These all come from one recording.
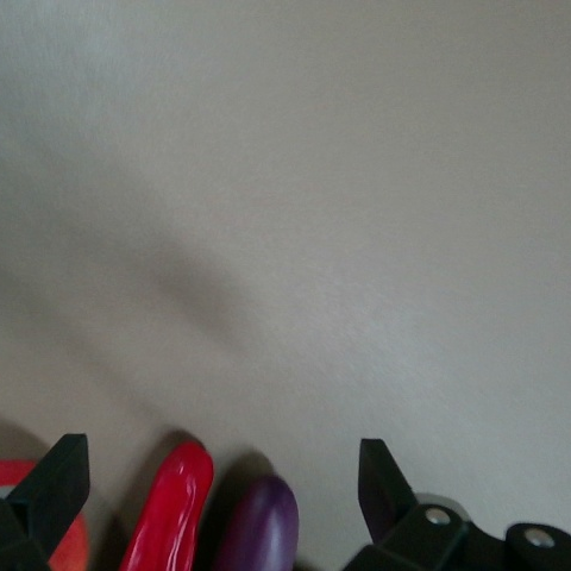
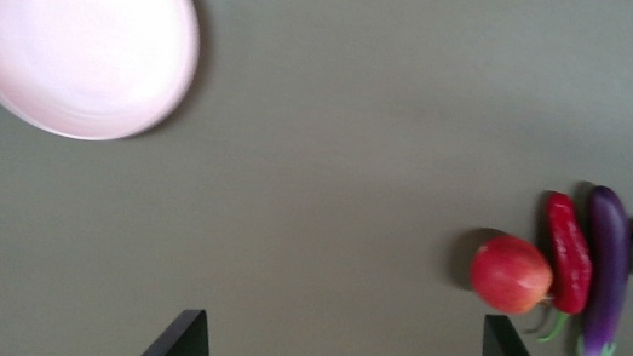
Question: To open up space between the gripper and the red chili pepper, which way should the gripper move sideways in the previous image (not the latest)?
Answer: right

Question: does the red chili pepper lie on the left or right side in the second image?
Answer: right

